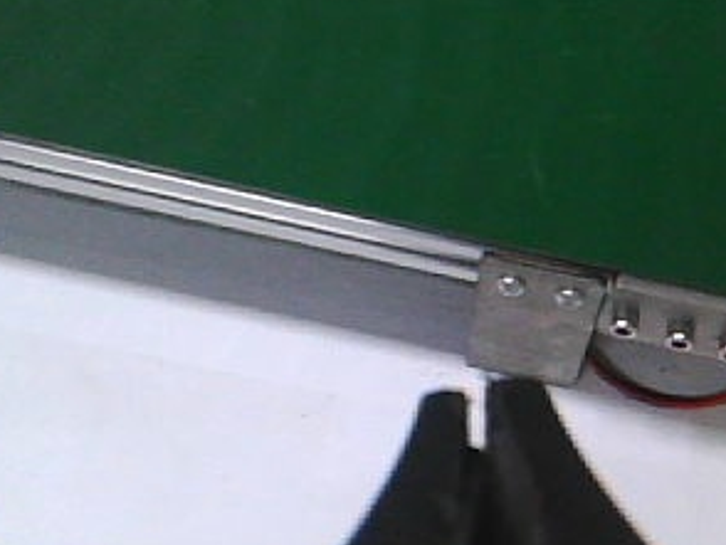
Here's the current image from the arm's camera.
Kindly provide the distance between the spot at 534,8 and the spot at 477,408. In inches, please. ~4.5 inches
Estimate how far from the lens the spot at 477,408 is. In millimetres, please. ~322 millimetres
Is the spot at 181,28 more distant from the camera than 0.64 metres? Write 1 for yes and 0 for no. 0
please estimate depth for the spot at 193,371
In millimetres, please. ~372 millimetres
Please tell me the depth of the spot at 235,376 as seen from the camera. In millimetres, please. ~371 millimetres
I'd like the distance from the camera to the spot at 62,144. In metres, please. ~0.324 metres
